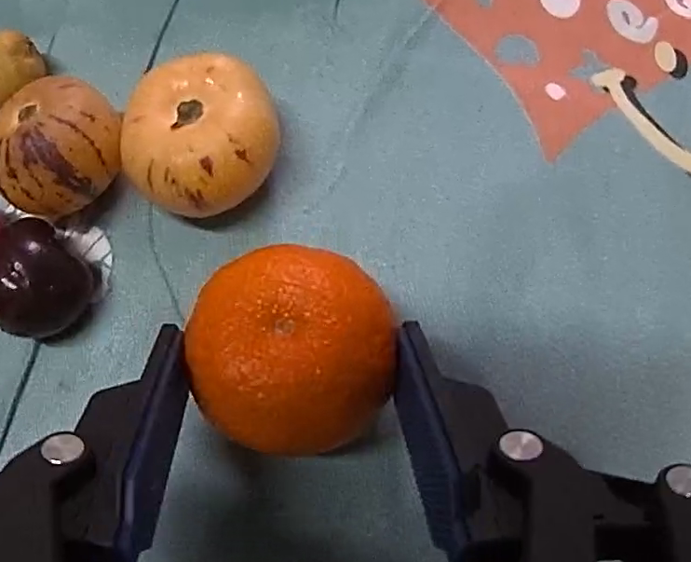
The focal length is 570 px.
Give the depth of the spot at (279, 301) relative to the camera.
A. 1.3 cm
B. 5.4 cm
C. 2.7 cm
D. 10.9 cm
D. 10.9 cm
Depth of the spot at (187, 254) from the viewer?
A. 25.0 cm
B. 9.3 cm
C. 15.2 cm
C. 15.2 cm
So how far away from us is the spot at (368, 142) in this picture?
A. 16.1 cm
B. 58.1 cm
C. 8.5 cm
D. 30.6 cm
A. 16.1 cm
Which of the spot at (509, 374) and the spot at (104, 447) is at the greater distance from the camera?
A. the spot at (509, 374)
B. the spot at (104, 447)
A. the spot at (509, 374)
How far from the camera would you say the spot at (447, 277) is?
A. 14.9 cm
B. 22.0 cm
A. 14.9 cm
